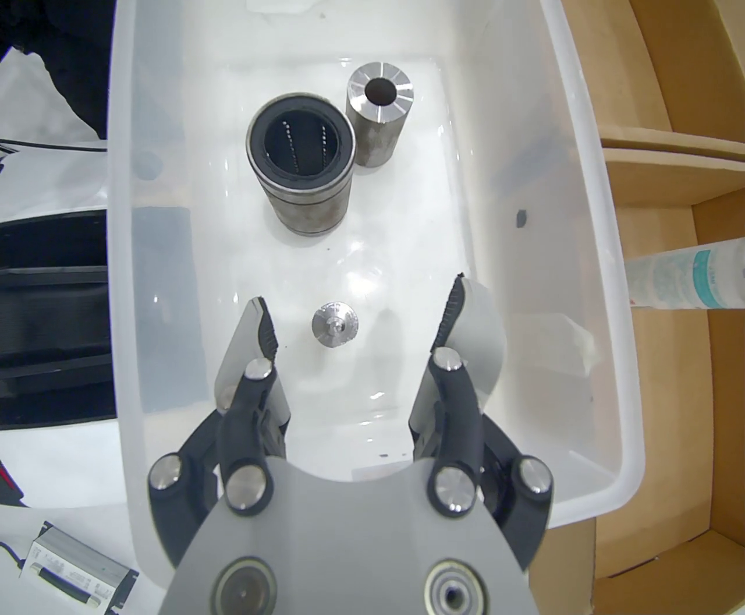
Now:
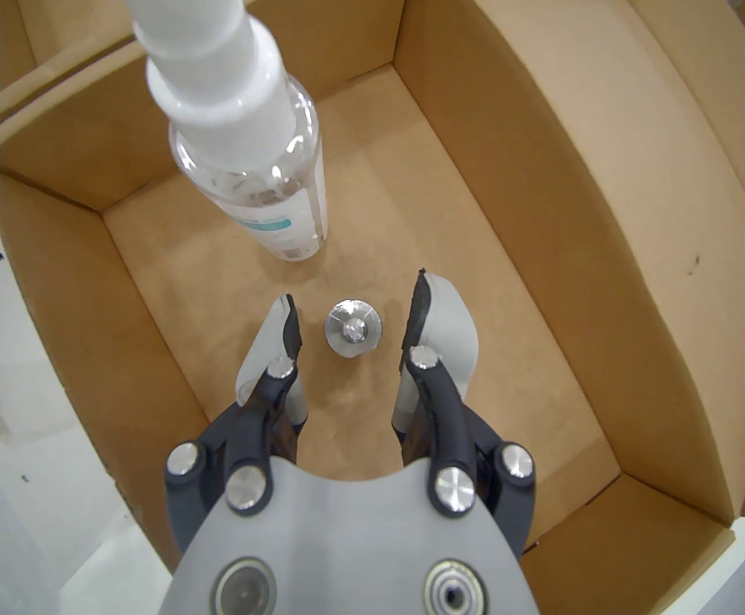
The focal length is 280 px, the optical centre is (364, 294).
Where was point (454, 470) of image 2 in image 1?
on the gripper
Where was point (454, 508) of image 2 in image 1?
on the gripper
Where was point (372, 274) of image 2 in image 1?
[646, 338]
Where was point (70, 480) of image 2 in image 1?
[389, 398]
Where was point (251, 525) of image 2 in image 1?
on the gripper
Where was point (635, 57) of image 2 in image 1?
out of view
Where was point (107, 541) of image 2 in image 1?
[395, 460]
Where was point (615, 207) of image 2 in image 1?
out of view
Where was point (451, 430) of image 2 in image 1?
on the gripper
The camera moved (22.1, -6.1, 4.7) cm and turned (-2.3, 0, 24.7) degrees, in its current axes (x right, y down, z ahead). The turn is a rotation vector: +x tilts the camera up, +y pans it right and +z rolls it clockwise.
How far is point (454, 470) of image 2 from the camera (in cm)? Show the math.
Match in image 1: it moves with the camera, so can't triangulate
Depth ~ 5.8 cm
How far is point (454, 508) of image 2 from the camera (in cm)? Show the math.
Match in image 1: it moves with the camera, so can't triangulate
Depth ~ 5.2 cm
